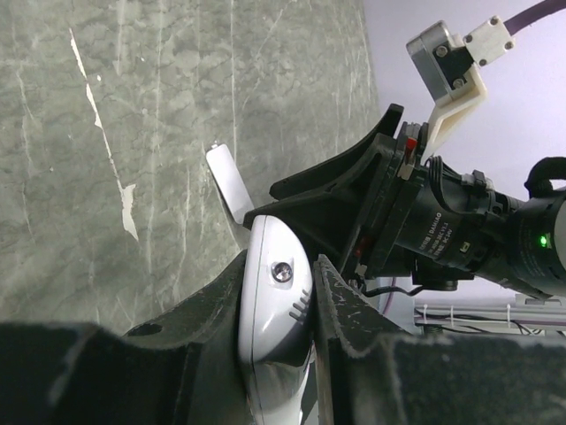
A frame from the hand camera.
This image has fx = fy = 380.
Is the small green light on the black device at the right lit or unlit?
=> Lit
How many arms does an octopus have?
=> Eight
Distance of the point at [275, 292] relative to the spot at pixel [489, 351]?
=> 7.4 cm
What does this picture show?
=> A wrist-camera view shows a black robot gripper and part of its arm over a worn, scratched grey surface, with a small white object lying near the gripper.
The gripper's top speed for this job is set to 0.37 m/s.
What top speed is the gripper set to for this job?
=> The gripper's top speed is set to 0.37 m/s.
